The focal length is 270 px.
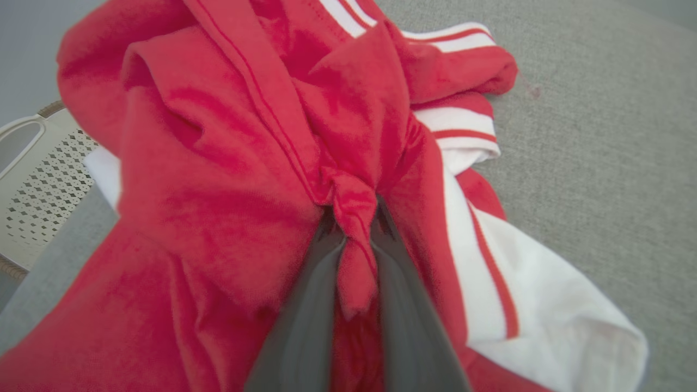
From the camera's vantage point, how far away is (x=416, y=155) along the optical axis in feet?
0.32

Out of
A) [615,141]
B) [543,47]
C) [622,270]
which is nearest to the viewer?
[622,270]

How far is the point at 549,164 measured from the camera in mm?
107

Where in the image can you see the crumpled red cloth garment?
[218, 180]

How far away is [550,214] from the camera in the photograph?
9.8 cm

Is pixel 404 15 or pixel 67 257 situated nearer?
pixel 67 257

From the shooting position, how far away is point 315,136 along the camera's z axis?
105 millimetres

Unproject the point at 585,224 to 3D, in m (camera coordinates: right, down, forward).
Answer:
(0.090, 0.014, 0.096)

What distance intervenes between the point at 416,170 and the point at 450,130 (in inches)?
1.19

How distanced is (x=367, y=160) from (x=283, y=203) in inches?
1.32

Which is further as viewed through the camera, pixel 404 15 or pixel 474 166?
pixel 404 15

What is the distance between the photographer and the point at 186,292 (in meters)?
0.09

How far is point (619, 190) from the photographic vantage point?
4.01 inches

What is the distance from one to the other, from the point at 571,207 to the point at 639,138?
5.6 centimetres

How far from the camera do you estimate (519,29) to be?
0.14 m

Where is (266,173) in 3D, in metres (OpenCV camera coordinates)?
(-0.028, -0.005, 0.091)

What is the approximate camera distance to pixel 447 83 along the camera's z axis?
116 mm

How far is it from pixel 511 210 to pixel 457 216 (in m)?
0.03
